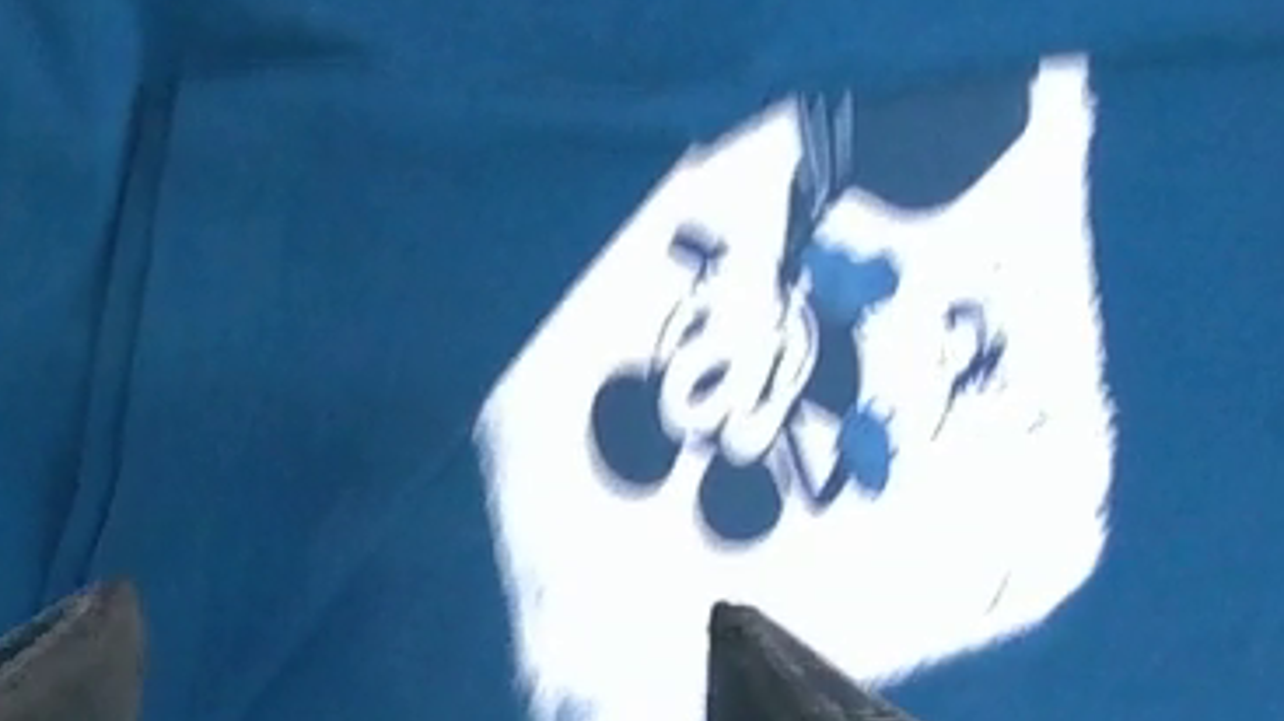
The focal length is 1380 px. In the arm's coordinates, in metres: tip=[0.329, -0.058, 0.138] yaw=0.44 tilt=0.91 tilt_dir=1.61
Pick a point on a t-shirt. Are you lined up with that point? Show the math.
T-shirt: pixel (981, 218)
Spot straight below the gripper: (159, 515)
Gap right in the image ≈ 0.208 m
Gap up in the image ≈ 0.068 m
Image right, in the arm's axes = (cos(yaw), sin(yaw)) = (cos(0.44), sin(0.44)) = (0.905, 0.426)
Image up, in the arm's axes = (-sin(yaw), cos(yaw)) = (-0.426, 0.905)
Move = gap right * image right + gap up * image up = 0.208 * (0.905, 0.426) + 0.068 * (-0.426, 0.905) = (0.159, 0.150) m
Target = tip + move = (0.329, -0.058) + (0.159, 0.150) = (0.488, 0.092) m
Distance to move = sqrt(0.159^2 + 0.150^2) = 0.219 m
Lined up (within 0.02 m)? 0.219 >= 0.02, so no
